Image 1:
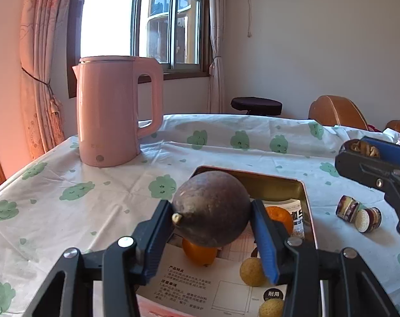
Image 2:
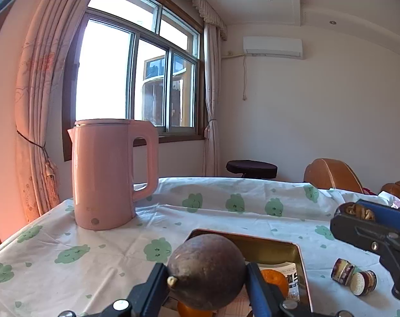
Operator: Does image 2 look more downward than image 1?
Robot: No
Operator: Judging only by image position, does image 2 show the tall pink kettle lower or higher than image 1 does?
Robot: Lower
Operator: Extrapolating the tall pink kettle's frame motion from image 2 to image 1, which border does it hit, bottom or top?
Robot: Top
